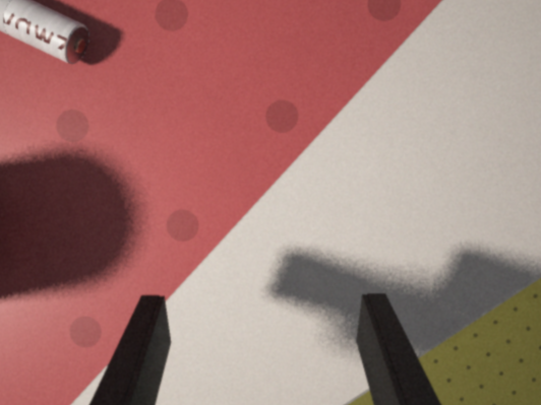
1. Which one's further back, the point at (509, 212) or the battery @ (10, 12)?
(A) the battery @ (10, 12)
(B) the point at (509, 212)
B
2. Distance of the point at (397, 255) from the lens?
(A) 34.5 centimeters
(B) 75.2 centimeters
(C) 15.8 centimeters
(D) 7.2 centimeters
C
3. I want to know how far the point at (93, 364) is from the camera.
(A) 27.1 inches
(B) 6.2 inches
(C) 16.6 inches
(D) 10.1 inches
B
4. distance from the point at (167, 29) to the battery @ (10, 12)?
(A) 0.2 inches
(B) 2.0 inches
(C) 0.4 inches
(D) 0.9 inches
B
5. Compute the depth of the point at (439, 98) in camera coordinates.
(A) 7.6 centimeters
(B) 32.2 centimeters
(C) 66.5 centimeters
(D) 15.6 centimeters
D
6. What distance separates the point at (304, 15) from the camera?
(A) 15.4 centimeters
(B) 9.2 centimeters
A
